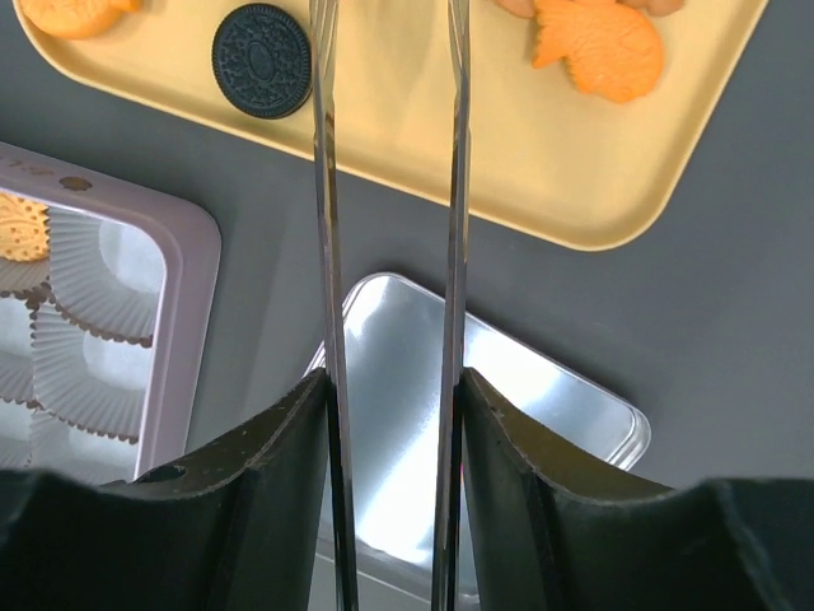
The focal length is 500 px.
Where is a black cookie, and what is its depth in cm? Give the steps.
Location: (261, 50)
Opposite edges: (213, 61), (310, 61)
Size in pixels = 310 - 213 = 97 px
Actual size ~ 4.4 cm
Depth = focal length * actual size / size in pixels = 500 * 4.4 / 97 = 22.7 cm
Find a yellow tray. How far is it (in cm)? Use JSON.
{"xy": [578, 171], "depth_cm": 24.0}
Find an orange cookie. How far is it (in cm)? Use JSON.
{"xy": [66, 22], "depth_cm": 21.3}
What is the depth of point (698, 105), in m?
0.223
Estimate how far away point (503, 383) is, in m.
0.281
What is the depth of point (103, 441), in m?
0.291
